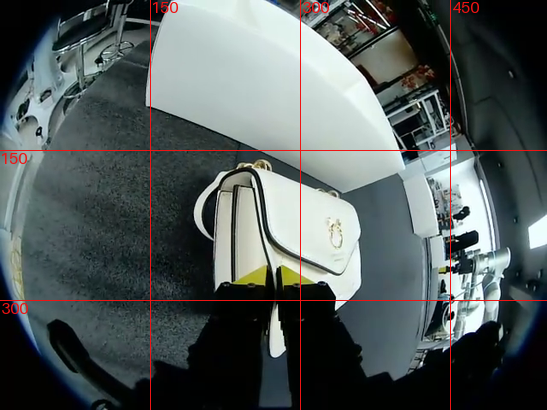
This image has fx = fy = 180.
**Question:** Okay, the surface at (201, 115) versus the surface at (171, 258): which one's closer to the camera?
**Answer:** the surface at (171, 258)

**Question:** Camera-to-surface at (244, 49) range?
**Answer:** about 11.7 cm

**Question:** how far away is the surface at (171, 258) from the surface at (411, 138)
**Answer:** about 435.2 cm

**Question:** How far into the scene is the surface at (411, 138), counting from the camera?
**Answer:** about 286.4 cm

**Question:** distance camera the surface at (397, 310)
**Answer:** about 43.4 cm

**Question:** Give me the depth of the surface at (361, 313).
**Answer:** about 30.6 cm

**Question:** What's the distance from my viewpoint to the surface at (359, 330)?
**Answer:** about 28.7 cm

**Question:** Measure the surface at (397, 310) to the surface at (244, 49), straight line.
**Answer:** about 75.5 cm

